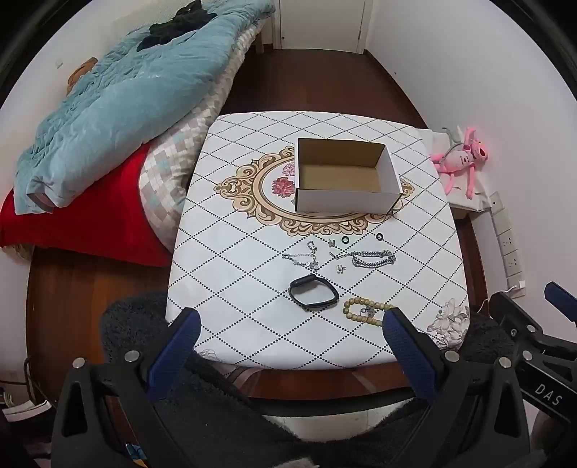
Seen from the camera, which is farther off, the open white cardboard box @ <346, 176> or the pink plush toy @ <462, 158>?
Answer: pink plush toy
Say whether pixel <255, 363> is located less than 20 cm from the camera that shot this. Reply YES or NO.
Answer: NO
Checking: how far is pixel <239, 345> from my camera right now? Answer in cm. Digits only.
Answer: 30.4
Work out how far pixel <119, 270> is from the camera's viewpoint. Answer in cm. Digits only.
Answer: 79.1
